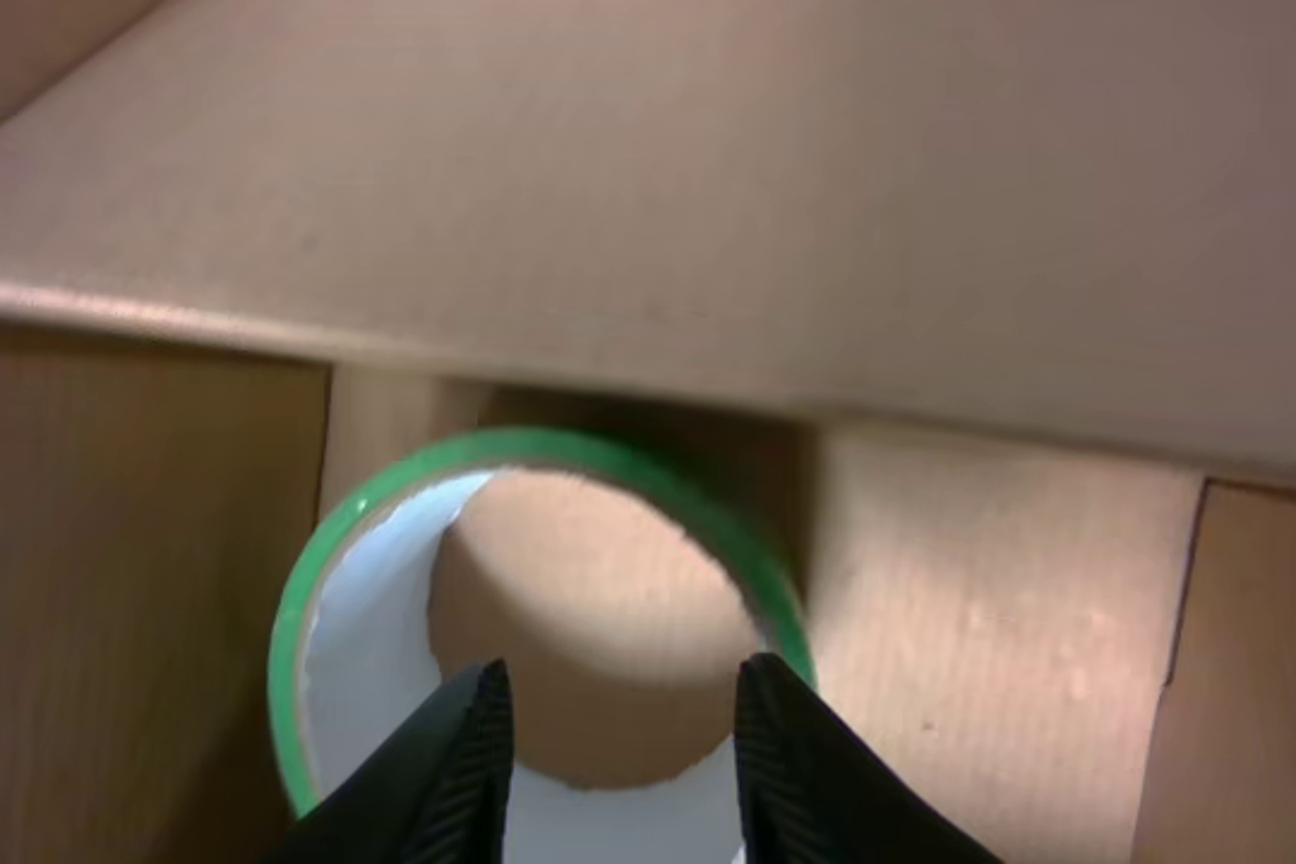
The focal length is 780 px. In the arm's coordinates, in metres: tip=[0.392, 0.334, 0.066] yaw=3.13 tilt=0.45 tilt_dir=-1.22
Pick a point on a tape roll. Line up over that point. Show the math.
Tape roll: at (351, 658)
Going straight down, the gripper lands at: (683, 586)
Offset right in the image ≈ -0.058 m
Offset up in the image ≈ -0.009 m
Image right, in the arm's axes = (cos(yaw), sin(yaw)) = (cos(3.13), sin(3.13)) = (-1.000, 0.012)
Image up, in the arm's axes = (-sin(yaw), cos(yaw)) = (-0.012, -1.000)
Move = offset right × image right + offset up × image up = -0.058 × (-1.000, 0.012) + (-0.009) × (-0.012, -1.000) = (0.058, 0.008) m
Target = tip + move = (0.392, 0.334) + (0.058, 0.008) = (0.450, 0.342) m
Distance to move = √(0.058² + 0.008²) = 0.059 m
Already lined up (within 0.02 m)? 0.059 ≥ 0.02, so no
